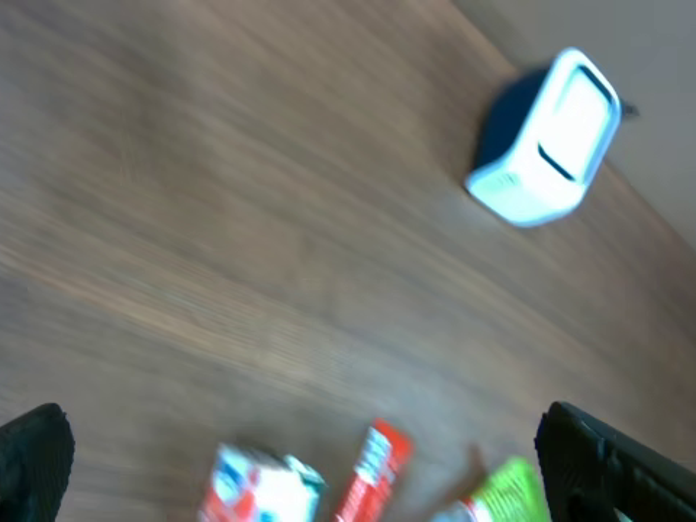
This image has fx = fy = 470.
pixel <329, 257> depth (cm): 33.7
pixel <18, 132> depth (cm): 22.8
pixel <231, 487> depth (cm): 25.3
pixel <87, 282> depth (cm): 24.0
